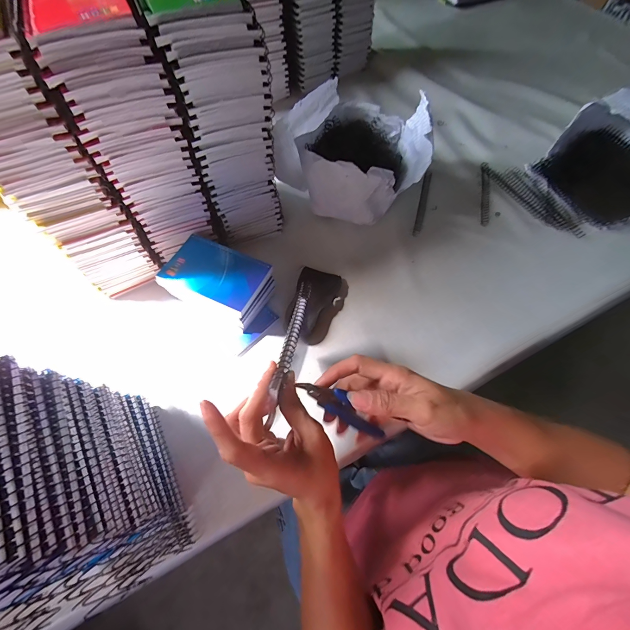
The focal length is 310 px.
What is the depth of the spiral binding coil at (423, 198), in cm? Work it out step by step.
Endpoints: (429, 168), (416, 236)
Actual size ≈ 12.1 cm
Size in pixels = √((429 − 416)² + (236 − 168)²) = 69 px
Distance = focal length × actual size / size in pixels = 310 × 12.1 / 69 = 54.4 cm
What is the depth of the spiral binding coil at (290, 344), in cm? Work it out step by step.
Endpoints: (307, 283), (272, 403)
Actual size ≈ 12.3 cm
Size in pixels = √((307 − 272)² + (403 − 283)²) = 125 px
Distance = focal length × actual size / size in pixels = 310 × 12.3 / 125 = 30.5 cm
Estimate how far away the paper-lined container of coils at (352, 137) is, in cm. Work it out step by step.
Endpoints: (274, 151), (433, 151)
Actual size ≈ 26.5 cm
Size in pixels = 433 − 274 = 159 px
Distance = focal length × actual size / size in pixels = 310 × 26.5 / 159 = 51.7 cm
